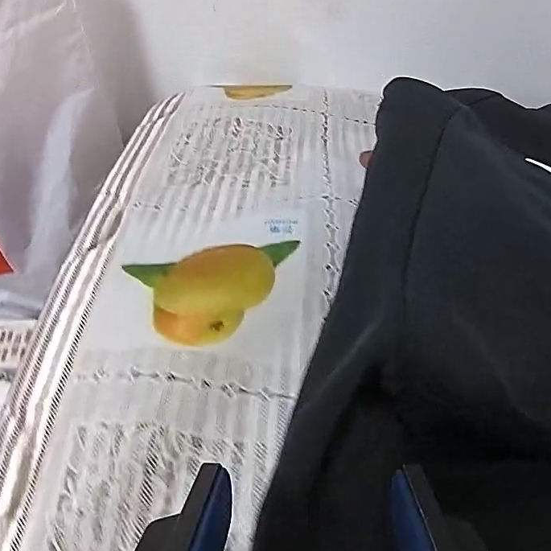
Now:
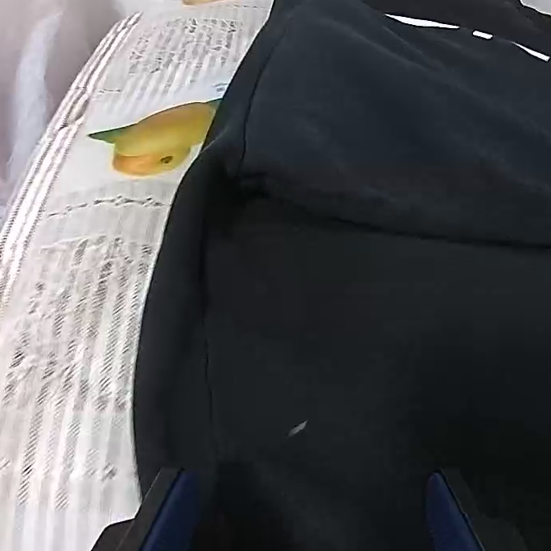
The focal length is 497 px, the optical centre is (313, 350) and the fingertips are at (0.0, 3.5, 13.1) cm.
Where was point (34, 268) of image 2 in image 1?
[65, 446]
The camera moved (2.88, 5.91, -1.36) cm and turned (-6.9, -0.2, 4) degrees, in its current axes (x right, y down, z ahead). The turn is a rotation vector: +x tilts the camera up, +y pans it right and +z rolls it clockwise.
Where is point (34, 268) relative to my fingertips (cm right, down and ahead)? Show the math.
In image 1: (65, 446)
Lens distortion: too large to triangulate
Depth by eye: about 19.3 cm
Right of the camera: about -12.3 cm
Down from the camera: about -3.6 cm
From the fingertips = (right, down, depth) - fingertips = (-12.3, -3.6, 19.3) - (0.0, 3.5, 13.1) = (-12.3, -7.1, 6.2) cm
Between the fingers? no
